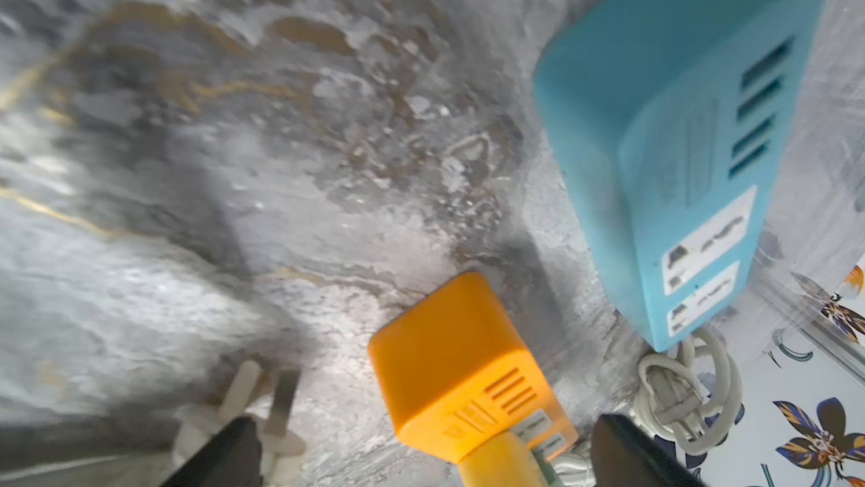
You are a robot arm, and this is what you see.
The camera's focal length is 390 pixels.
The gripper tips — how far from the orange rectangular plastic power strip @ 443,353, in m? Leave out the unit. 0.032
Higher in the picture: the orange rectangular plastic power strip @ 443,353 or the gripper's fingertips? the orange rectangular plastic power strip @ 443,353
